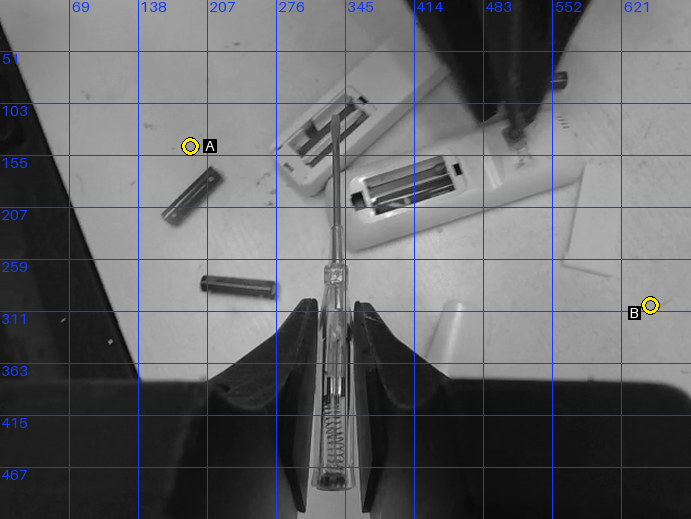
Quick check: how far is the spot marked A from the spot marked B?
Approx. 28.3cm
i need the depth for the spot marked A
Approx. 27.1cm
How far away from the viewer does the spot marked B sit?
Approx. 22.6cm
